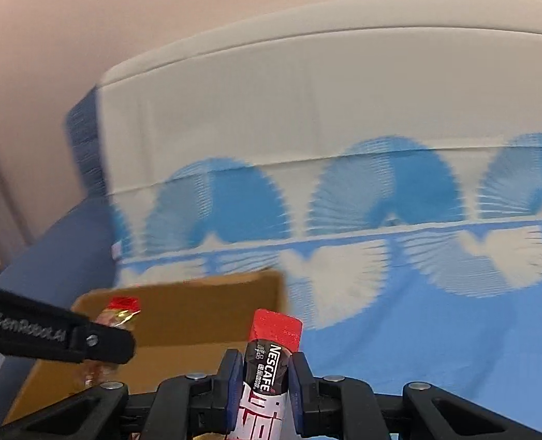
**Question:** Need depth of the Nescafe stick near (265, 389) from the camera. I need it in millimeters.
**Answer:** That's 123 millimeters.

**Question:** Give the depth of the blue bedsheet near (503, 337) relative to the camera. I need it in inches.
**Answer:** It's about 16.2 inches away.

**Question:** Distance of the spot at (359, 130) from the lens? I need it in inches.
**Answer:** Somewhere near 24.5 inches.

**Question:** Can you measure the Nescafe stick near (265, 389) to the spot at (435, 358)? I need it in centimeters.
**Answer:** Estimated: 36.9 centimeters.

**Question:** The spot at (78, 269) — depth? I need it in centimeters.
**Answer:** I'd estimate 59.5 centimeters.

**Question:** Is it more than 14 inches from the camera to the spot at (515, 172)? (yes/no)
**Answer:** Yes.

